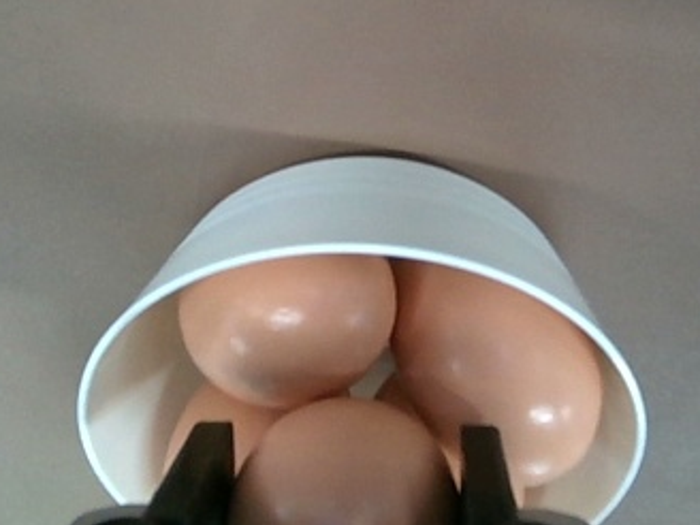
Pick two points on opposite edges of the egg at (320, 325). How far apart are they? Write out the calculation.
Actual size ≈ 4.2 cm
Edges: (187, 352), (392, 311)
Apparent size = √((392 - 187)² + (352 - 311)²) = 209 px
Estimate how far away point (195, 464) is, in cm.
13.9
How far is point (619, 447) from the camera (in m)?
0.172
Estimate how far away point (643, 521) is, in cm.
26.2
